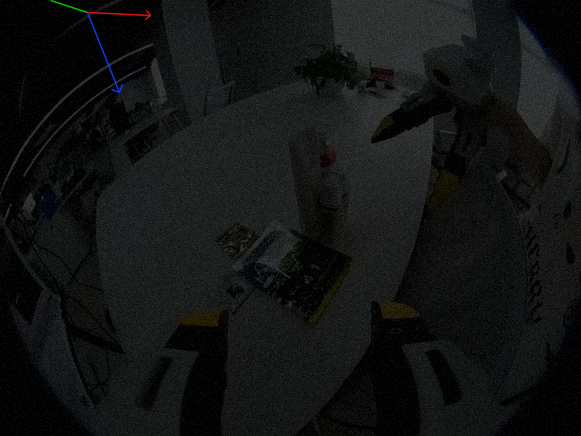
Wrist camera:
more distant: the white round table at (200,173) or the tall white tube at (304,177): The white round table.
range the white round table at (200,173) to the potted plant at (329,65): 33.1 inches.
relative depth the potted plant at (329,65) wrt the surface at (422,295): 20.9 inches.
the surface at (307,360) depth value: 7.8 inches.
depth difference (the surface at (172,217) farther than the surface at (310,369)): 8.4 inches.
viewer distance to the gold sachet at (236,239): 13.4 inches.
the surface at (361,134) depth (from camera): 22.4 inches.
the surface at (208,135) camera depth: 28.5 inches.
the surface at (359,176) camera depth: 16.6 inches.
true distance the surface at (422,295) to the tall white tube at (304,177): 9.8 inches.
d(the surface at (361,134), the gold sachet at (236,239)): 20.1 inches.
